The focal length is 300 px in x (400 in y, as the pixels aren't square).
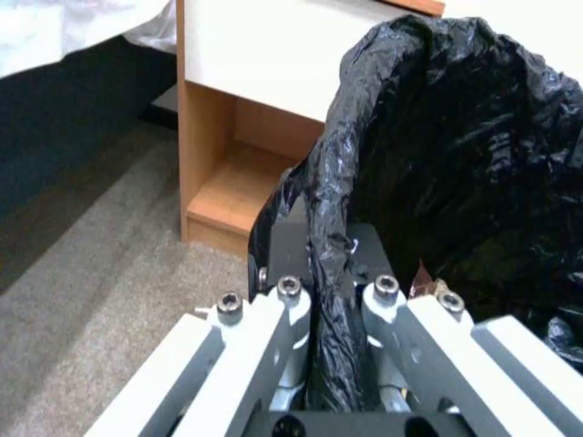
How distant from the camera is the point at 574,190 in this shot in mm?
177

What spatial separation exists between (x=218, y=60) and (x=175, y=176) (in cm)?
40.6

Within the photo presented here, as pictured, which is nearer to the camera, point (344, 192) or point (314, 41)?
point (344, 192)

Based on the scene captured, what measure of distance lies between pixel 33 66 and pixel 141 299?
1.145ft

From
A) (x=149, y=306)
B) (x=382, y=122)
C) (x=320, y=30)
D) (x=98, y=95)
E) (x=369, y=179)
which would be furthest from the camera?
(x=149, y=306)

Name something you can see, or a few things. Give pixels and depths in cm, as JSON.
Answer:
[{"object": "crinkled black bag", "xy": [462, 152], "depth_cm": 18.4}]

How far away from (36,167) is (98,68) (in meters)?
0.150

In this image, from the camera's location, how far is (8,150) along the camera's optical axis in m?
0.344

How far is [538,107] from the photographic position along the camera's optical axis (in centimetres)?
16.5

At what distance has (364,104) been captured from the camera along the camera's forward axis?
11.6 centimetres

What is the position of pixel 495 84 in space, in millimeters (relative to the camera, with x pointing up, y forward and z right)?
(55, 161, 113)

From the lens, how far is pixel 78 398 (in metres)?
0.420

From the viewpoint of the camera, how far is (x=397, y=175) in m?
0.181

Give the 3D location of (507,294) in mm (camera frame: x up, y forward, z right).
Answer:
(-42, 214, 158)

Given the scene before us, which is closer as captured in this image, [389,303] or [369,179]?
[389,303]

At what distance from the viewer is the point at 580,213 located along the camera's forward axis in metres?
0.179

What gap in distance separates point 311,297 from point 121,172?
826 mm

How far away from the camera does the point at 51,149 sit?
1.330ft
